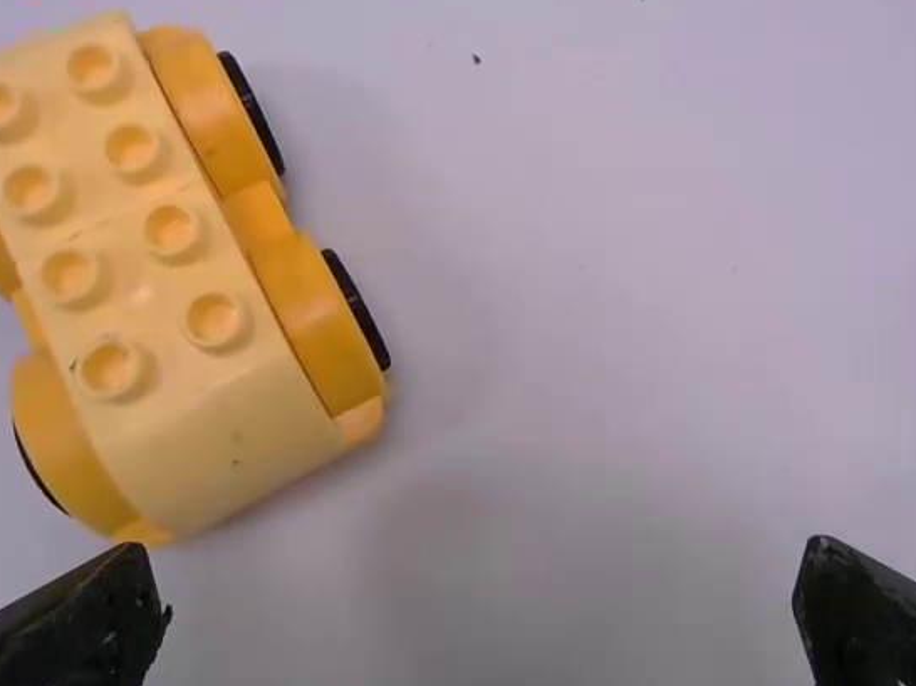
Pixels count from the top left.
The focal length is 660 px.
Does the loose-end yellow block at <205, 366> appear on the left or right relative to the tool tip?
left
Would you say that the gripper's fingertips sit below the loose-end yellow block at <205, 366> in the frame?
yes
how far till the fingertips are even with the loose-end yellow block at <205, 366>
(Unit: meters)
about 0.016 meters
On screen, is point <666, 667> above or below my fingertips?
below
